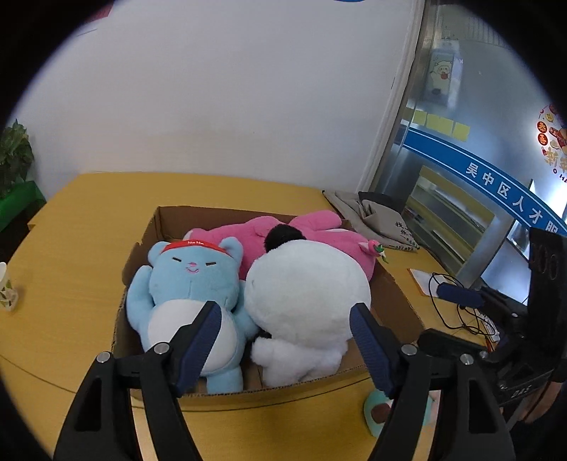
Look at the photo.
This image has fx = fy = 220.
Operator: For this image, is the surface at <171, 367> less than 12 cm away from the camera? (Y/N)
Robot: Y.
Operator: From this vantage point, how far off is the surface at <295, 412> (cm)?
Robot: 22.3 cm.
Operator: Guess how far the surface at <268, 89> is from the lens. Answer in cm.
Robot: 64.1 cm.
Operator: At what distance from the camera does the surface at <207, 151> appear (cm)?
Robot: 72.6 cm.
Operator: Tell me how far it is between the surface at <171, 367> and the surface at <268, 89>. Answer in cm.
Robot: 83.8 cm.
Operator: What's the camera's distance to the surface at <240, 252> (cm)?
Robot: 29.0 cm.
